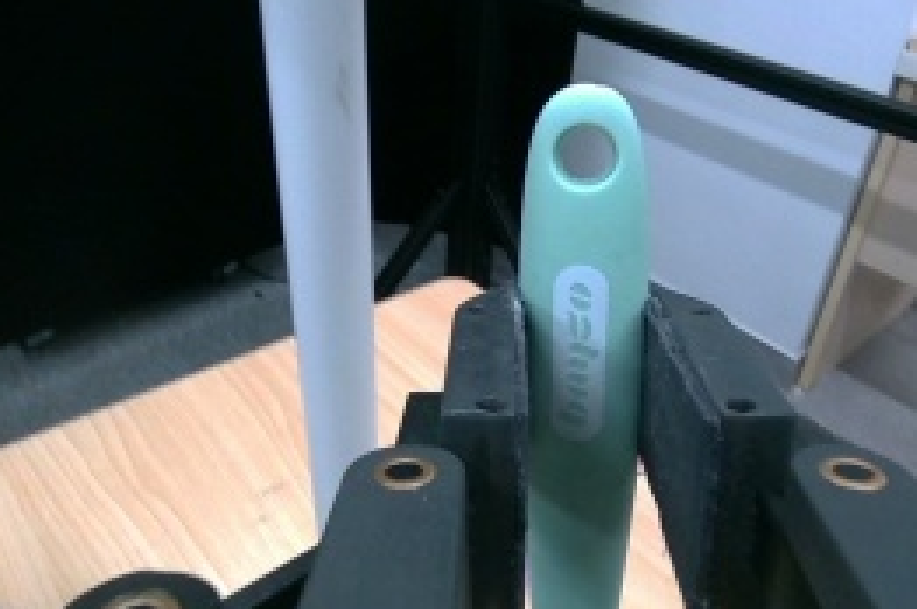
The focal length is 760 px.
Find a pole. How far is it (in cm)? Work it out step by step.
Position in the image: (320, 183)
Opposite edges: (282, 205), (369, 196)
Span in the image = √((369 - 282)² + (205 - 196)²) = 87 px
Physical span ≈ 1.8 cm
Depth = focal length · physical span / span in the image = 760 · 1.8 / 87 = 15.7 cm
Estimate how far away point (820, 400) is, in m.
1.643
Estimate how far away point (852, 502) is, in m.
0.064
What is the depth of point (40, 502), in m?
0.487
